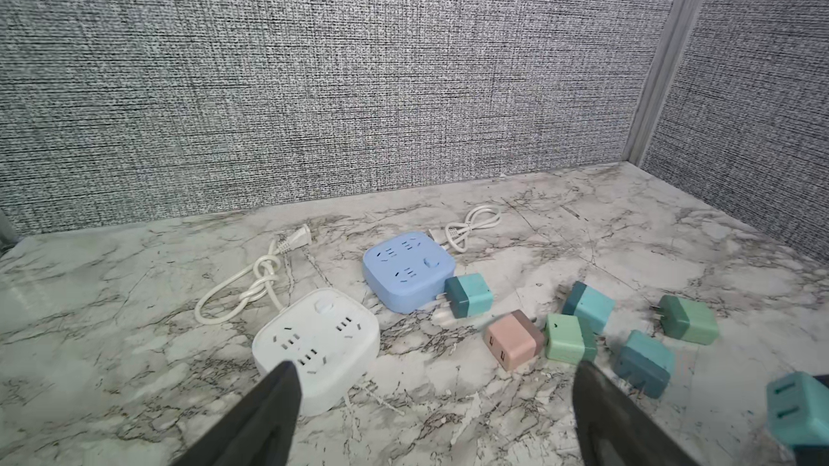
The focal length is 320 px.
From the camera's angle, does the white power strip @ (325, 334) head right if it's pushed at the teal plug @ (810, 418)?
Yes

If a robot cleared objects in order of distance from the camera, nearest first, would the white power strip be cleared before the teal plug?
No

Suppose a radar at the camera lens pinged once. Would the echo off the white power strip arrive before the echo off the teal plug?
No

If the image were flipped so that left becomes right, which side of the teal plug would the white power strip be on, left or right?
Right

